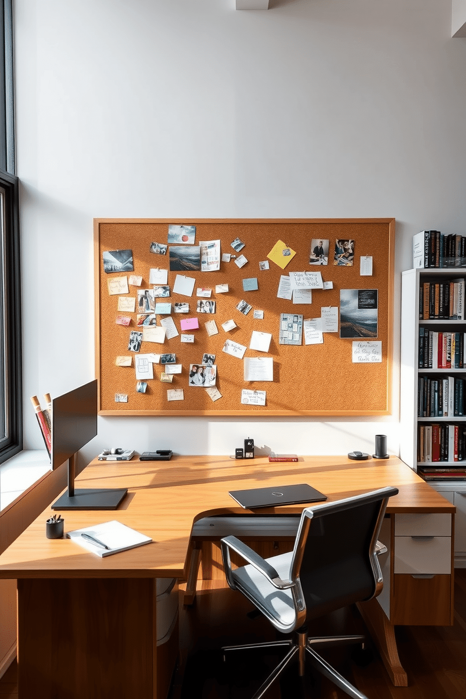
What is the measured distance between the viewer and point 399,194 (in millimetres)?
2994

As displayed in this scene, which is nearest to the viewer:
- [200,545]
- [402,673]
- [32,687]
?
[32,687]

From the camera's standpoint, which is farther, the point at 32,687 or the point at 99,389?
the point at 99,389

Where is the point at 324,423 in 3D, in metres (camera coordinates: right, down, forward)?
(0.52, 0.42, 3.04)

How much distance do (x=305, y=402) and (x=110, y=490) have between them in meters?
1.21

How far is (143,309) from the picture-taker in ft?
9.84

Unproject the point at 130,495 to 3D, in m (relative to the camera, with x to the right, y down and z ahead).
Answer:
(-0.44, 0.63, 2.30)

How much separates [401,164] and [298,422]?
1.55 m

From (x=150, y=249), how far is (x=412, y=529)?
1.92m

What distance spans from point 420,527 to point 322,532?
2.23 feet

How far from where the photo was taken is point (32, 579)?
67.6 inches

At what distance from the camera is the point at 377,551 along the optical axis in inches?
78.6

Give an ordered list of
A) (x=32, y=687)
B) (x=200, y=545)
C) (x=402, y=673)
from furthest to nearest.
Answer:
(x=200, y=545)
(x=402, y=673)
(x=32, y=687)

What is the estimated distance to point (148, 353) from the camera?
301 centimetres

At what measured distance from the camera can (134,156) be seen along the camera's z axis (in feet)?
9.74

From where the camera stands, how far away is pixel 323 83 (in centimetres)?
297

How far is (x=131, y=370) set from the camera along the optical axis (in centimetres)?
301

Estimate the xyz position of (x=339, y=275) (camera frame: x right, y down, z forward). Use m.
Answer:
(0.59, -0.41, 2.98)

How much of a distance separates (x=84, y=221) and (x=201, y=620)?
7.08 ft

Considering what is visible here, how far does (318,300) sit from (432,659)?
1.77 m

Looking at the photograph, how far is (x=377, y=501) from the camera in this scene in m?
1.86

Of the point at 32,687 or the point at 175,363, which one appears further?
the point at 175,363
